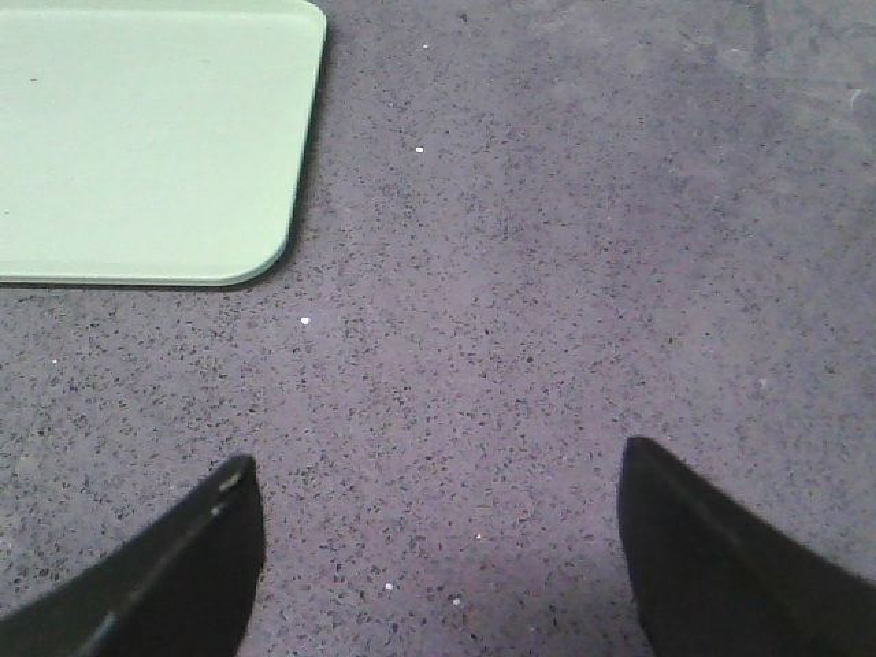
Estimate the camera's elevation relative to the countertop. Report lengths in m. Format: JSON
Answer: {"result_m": 0.287}
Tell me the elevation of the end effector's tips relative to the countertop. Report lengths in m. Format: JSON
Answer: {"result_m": 0.174}
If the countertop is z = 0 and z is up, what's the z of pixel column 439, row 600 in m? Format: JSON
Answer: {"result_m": 0.000}
